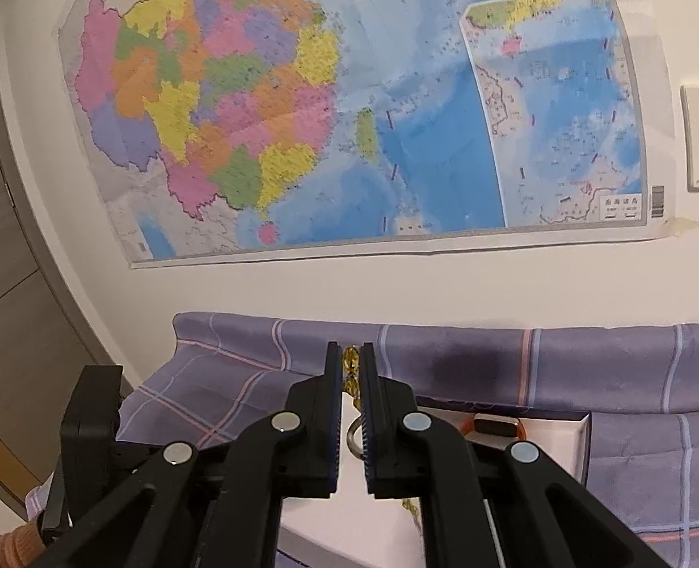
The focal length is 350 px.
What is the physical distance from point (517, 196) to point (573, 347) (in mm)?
160

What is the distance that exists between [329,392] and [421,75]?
25.7cm

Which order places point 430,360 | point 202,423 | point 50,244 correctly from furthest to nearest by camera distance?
point 50,244
point 202,423
point 430,360

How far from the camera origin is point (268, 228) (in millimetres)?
423

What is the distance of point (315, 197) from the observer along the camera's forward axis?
0.362m

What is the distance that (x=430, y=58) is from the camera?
23.0cm

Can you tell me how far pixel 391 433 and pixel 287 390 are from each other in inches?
14.72

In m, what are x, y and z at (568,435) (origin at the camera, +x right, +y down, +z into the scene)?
(0.192, 0.136, 0.241)

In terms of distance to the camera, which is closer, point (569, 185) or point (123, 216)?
point (569, 185)

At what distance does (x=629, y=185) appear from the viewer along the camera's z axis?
20.7 cm

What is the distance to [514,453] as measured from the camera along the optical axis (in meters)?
0.062

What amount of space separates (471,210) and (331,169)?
0.142 meters

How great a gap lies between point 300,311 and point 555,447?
14.26 inches

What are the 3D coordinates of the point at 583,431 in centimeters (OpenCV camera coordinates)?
(19.9, 12.9, 22.9)

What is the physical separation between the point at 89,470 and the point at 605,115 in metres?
0.400

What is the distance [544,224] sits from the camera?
0.264 meters

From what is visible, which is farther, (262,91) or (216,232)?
(216,232)

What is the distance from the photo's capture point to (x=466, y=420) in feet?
0.949

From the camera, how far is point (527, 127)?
228 millimetres

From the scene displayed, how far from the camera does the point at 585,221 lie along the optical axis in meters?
0.242

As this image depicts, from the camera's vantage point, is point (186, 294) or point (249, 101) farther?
point (186, 294)

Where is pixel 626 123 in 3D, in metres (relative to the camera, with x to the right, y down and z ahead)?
(0.214, -0.120, 0.183)

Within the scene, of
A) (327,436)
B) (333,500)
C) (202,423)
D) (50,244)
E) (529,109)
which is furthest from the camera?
(50,244)
